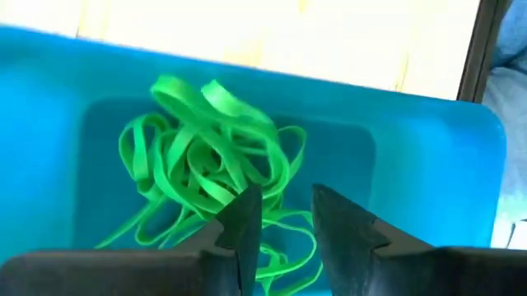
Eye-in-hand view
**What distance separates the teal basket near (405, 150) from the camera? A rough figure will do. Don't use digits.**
Fifteen centimetres.

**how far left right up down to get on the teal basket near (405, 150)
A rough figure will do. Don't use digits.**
Seven centimetres right, zero centimetres up.

